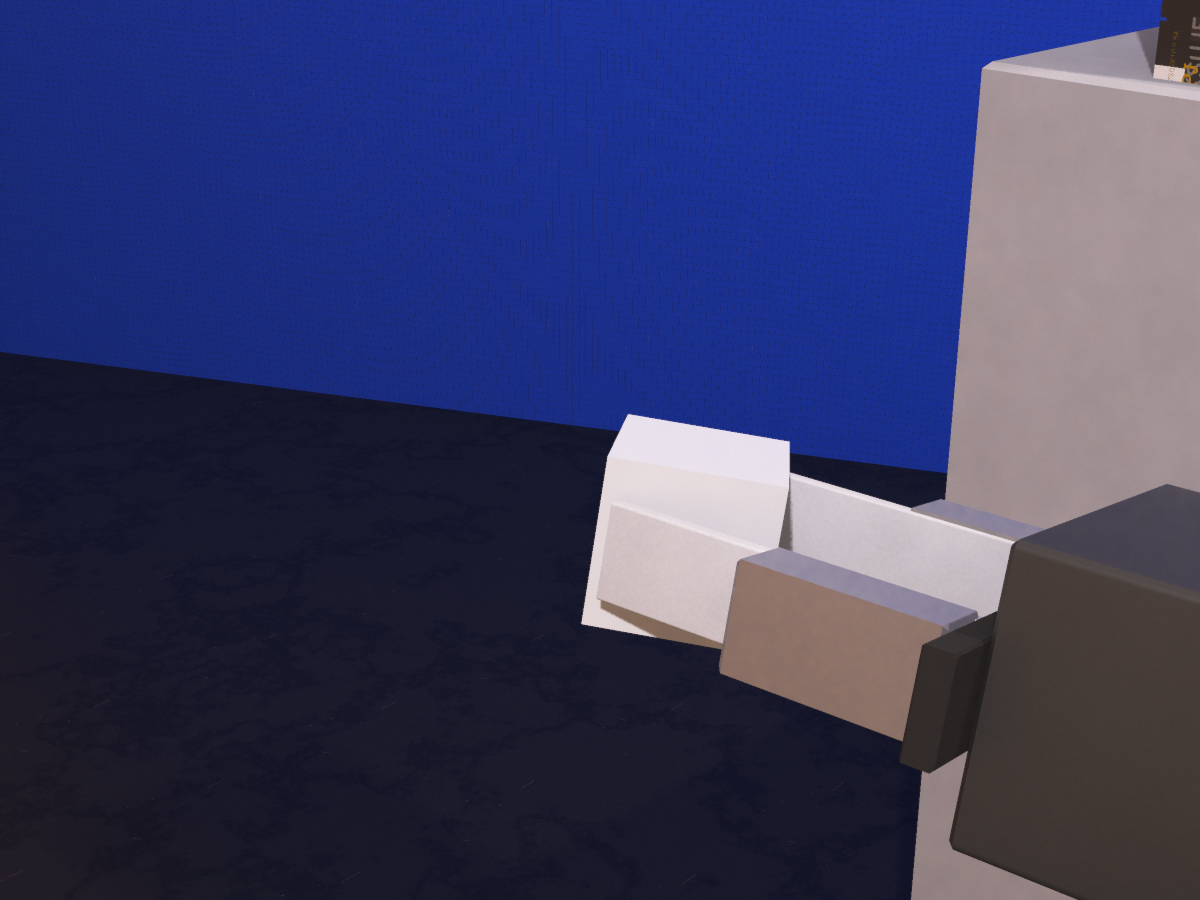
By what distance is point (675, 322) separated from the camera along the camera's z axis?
305.5cm

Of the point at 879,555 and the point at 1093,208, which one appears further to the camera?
the point at 1093,208

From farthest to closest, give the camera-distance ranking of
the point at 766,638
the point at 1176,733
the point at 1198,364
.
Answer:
the point at 1198,364 → the point at 766,638 → the point at 1176,733

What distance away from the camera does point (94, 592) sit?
2.561 meters

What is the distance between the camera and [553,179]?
3.034 m

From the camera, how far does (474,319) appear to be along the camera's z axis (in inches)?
125.17

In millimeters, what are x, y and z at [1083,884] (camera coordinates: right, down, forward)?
(75, 68, 277)

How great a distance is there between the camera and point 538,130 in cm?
301.1

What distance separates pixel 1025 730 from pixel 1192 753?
0.085 ft

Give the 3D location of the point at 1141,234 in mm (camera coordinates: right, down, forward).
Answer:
(294, -117, 963)

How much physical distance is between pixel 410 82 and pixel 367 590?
0.968 meters

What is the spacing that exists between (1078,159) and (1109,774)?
75.9 cm

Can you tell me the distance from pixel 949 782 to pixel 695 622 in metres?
0.889

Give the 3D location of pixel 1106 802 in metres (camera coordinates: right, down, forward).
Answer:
(0.078, 0.054, 0.273)

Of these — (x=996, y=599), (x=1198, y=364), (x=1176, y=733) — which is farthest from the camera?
(x=1198, y=364)

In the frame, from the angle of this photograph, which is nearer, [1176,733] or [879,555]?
[1176,733]

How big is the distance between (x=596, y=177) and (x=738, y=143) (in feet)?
0.844

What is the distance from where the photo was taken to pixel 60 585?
2.581m

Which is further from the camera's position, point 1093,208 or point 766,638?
point 1093,208

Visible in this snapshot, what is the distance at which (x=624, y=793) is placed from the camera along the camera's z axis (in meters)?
2.082

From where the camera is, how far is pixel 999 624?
28.0 centimetres

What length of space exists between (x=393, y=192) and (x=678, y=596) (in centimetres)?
288.4

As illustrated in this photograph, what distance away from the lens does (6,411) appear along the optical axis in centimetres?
324.0
